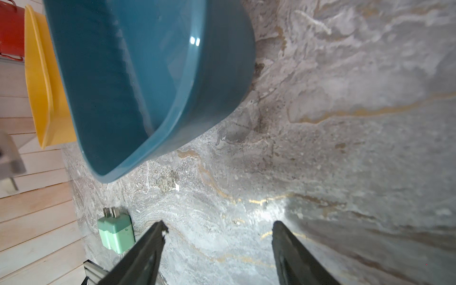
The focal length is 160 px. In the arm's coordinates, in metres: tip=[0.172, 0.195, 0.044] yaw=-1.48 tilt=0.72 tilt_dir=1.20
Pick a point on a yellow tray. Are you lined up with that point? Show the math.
Yellow tray: at (53, 122)
Spot straight below the gripper: (249, 205)
Error right in the picture ≈ -0.276 m
Error up in the picture ≈ 0.051 m
Picture right, in the arm's axes = (cos(yaw), sin(yaw)) = (cos(-1.48), sin(-1.48)) = (0.091, -0.996)
Picture up, in the arm's axes = (-sin(yaw), cos(yaw)) = (0.996, 0.091)
Move = error right · picture right + error up · picture up = -0.276 · (0.091, -0.996) + 0.051 · (0.996, 0.091) = (0.026, 0.280) m
Goal = tip + move = (0.172, 0.195) + (0.026, 0.280) = (0.198, 0.475) m
Length of the move = √(0.026² + 0.280²) = 0.281 m
Lined up (within 0.02 m)? 0.281 ≥ 0.02, so no
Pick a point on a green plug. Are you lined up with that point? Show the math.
Green plug: at (114, 224)
Spot straight below the gripper: (249, 205)
Error right in the picture ≈ -0.209 m
Error up in the picture ≈ -0.092 m
Picture right, in the arm's axes = (cos(yaw), sin(yaw)) = (cos(-1.48), sin(-1.48)) = (0.091, -0.996)
Picture up, in the arm's axes = (-sin(yaw), cos(yaw)) = (0.996, 0.091)
Move = error right · picture right + error up · picture up = -0.209 · (0.091, -0.996) + (-0.092) · (0.996, 0.091) = (-0.111, 0.200) m
Goal = tip + move = (0.172, 0.195) + (-0.111, 0.200) = (0.061, 0.395) m
Length of the move = √((-0.111)² + 0.200²) = 0.229 m
Lined up (within 0.02 m)? 0.229 ≥ 0.02, so no
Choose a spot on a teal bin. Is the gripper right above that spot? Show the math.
Teal bin: at (155, 61)
Spot straight below the gripper: (249, 205)
Error right in the picture ≈ -0.109 m
Error up in the picture ≈ 0.113 m
Picture right, in the arm's axes = (cos(yaw), sin(yaw)) = (cos(-1.48), sin(-1.48)) = (0.091, -0.996)
Picture up, in the arm's axes = (-sin(yaw), cos(yaw)) = (0.996, 0.091)
Move = error right · picture right + error up · picture up = -0.109 · (0.091, -0.996) + 0.113 · (0.996, 0.091) = (0.103, 0.119) m
Goal = tip + move = (0.172, 0.195) + (0.103, 0.119) = (0.275, 0.314) m
Length of the move = √(0.103² + 0.119²) = 0.157 m
Lined up (within 0.02 m)? 0.157 ≥ 0.02, so no
